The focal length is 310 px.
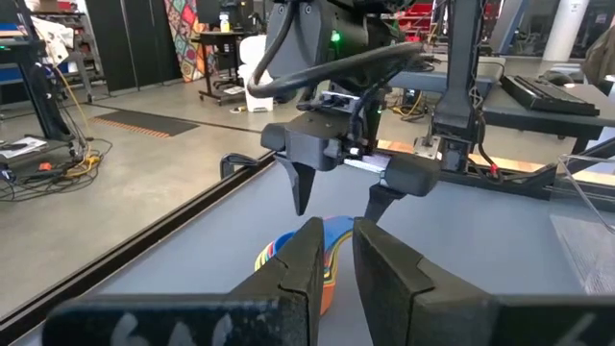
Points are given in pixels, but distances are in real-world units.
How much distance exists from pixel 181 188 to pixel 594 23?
607.5 centimetres

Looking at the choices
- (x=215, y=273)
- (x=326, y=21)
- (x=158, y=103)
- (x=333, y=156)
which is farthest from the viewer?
(x=158, y=103)

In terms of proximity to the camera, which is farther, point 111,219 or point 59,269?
point 111,219

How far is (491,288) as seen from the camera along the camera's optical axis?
0.368 meters

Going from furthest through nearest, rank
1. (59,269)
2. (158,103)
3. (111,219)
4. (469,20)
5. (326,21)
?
(158,103) → (111,219) → (59,269) → (469,20) → (326,21)

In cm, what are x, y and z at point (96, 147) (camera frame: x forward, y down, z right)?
(301.6, -27.8, -208.8)

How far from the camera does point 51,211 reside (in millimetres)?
2029

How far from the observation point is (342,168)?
665 mm

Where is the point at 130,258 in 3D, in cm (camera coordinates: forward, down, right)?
(41.2, 11.0, -24.0)

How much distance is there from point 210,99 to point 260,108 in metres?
1.055

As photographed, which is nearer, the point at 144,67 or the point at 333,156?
the point at 333,156

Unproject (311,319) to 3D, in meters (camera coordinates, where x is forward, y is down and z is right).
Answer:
(0.067, 0.031, 0.000)

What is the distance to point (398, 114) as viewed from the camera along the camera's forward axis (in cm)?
395.6

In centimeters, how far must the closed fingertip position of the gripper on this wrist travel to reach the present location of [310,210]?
41.7

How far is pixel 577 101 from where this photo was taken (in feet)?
2.738

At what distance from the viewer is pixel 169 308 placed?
0.115 feet

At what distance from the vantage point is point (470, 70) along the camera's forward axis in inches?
19.70

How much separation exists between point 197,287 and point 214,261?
0.148 feet

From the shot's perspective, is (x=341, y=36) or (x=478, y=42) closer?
(x=341, y=36)

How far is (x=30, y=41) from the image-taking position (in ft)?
8.230

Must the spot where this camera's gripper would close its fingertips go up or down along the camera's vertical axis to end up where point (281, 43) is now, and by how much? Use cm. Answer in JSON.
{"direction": "up", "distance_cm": 11.5}

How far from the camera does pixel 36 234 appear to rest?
1823 mm

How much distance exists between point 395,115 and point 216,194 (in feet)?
12.053

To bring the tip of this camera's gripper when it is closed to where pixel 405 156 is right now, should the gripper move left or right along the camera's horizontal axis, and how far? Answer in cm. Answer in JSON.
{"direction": "right", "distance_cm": 7.5}

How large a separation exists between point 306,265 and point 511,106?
1082 millimetres

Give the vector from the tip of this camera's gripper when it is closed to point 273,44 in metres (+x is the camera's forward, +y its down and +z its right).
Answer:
(0.117, -0.115, -0.037)

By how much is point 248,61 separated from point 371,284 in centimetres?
402.2
